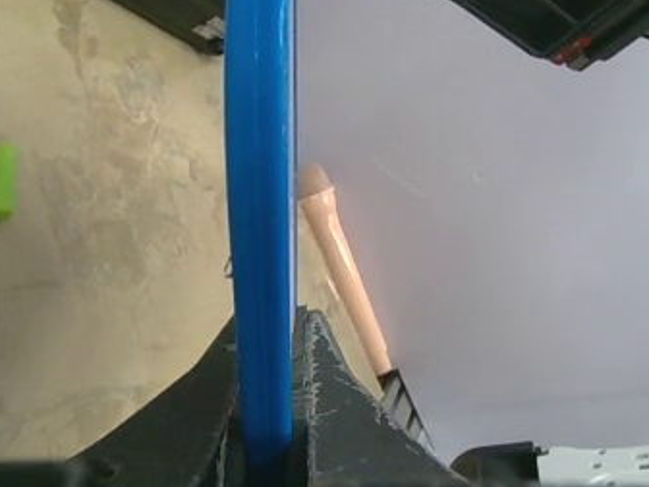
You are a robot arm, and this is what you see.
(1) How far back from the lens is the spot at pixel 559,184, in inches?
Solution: 29.4 inches.
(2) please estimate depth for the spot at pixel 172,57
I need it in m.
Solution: 0.613 metres.
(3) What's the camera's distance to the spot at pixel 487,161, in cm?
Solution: 76.2 centimetres.
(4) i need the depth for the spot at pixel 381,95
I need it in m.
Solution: 0.778 metres.
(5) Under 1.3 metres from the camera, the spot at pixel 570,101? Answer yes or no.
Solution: Yes.
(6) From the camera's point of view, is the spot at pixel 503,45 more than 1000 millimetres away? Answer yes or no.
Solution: No.
